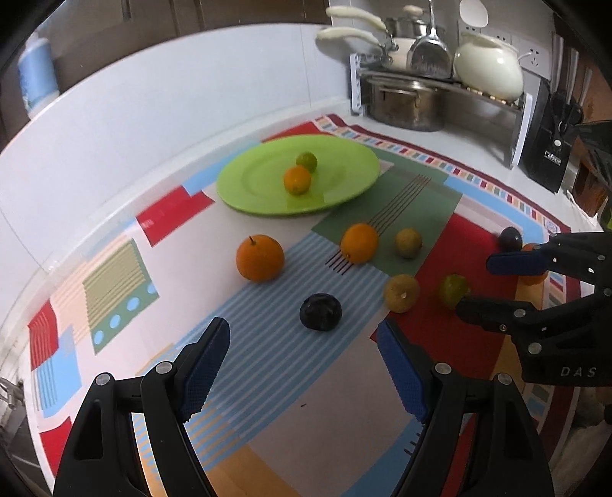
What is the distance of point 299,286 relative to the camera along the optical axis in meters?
0.190

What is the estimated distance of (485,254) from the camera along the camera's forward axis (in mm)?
187

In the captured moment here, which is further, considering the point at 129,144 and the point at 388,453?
the point at 129,144

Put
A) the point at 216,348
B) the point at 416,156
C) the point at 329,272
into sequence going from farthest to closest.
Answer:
the point at 416,156, the point at 329,272, the point at 216,348

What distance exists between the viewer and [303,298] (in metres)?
0.183

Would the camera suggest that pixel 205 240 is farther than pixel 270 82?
No

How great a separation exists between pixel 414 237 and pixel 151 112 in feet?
1.178

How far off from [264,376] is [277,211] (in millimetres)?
151

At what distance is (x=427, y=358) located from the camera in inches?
2.97

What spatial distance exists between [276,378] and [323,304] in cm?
6.0

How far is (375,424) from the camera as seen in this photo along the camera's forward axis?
114 mm

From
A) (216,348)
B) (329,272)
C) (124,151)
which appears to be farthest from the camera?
(124,151)

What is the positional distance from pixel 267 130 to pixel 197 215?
8.26 inches

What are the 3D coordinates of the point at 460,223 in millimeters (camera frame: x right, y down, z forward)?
(174, -40, 218)

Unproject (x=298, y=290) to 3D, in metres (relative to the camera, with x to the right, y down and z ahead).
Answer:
(-0.004, 0.025, 0.188)

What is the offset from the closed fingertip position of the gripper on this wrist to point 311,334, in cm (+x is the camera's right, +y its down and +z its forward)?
(0.6, 1.9, 3.2)

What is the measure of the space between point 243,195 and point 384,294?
0.195m

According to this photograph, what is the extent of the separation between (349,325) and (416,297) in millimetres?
53

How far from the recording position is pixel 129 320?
18.2 centimetres

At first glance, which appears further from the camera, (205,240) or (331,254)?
(205,240)

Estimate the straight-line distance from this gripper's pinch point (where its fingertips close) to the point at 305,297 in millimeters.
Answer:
53

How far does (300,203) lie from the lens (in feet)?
0.790

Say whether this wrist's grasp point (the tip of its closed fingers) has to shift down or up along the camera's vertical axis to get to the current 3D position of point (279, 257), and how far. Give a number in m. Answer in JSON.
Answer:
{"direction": "up", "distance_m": 0.036}

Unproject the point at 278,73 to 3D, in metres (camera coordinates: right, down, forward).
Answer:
(-0.046, -0.339, 0.328)

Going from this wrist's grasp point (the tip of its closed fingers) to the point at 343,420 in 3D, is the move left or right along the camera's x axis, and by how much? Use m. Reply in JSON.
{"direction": "right", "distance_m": 0.025}

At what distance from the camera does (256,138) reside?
0.363m

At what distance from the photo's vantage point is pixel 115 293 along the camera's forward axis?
0.206 meters
